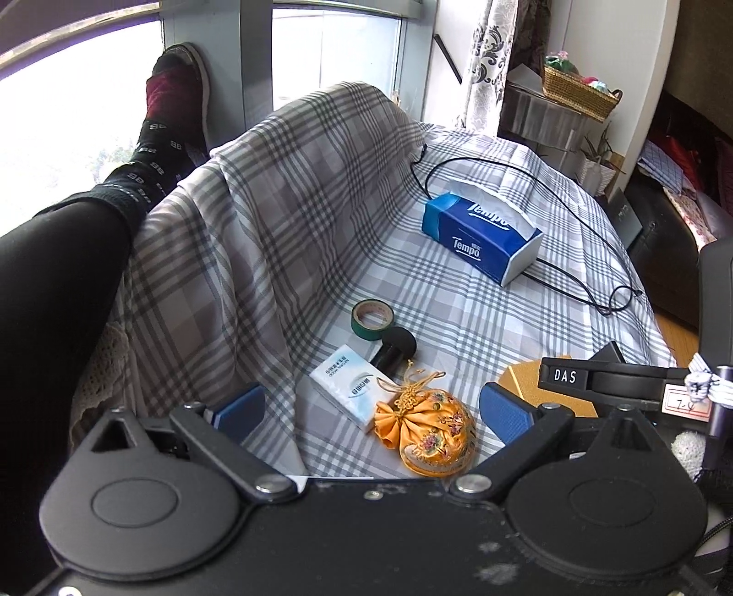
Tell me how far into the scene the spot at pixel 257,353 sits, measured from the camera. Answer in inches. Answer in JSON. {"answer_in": 11.5}
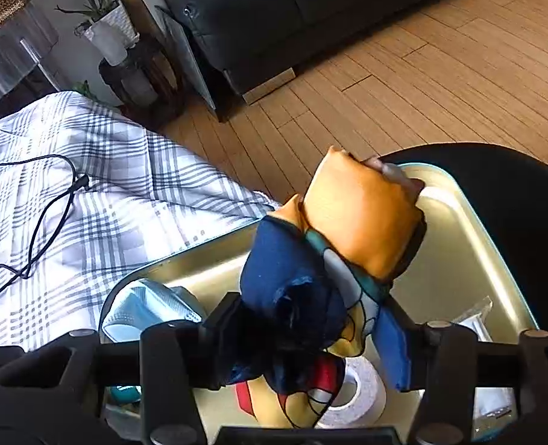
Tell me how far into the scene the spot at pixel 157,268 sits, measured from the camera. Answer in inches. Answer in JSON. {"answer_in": 14.5}
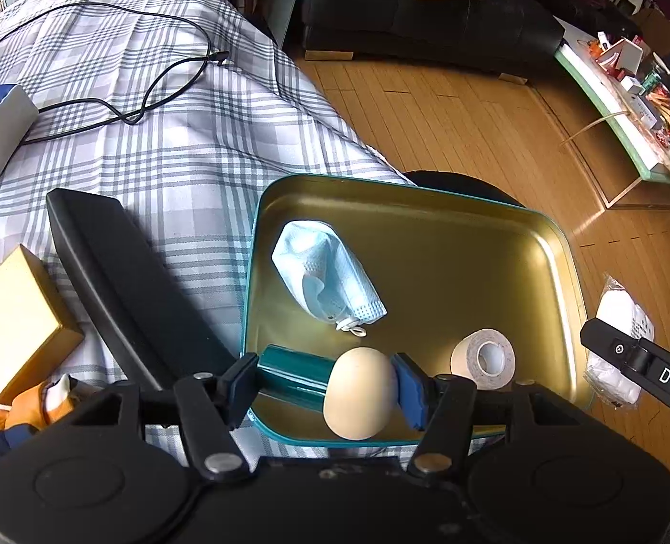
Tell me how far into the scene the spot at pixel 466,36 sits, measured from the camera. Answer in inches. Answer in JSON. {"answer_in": 36.9}
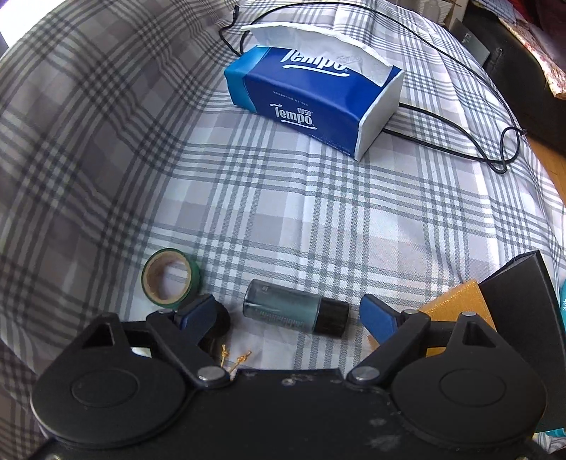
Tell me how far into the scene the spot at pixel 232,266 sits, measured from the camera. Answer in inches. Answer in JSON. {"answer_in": 8.1}
